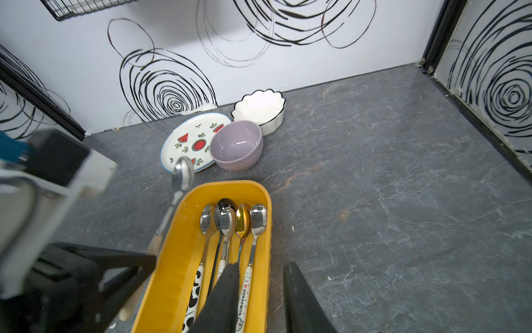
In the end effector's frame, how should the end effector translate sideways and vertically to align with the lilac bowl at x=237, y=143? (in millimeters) 57 millimetres to the left; 61 millimetres down
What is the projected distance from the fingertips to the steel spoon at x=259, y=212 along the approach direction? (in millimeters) Approximately 192 millimetres
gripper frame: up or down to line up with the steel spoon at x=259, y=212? Down
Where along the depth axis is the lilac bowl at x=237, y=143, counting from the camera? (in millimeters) Approximately 428 millimetres
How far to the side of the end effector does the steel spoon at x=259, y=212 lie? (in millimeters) 4 millimetres to the left
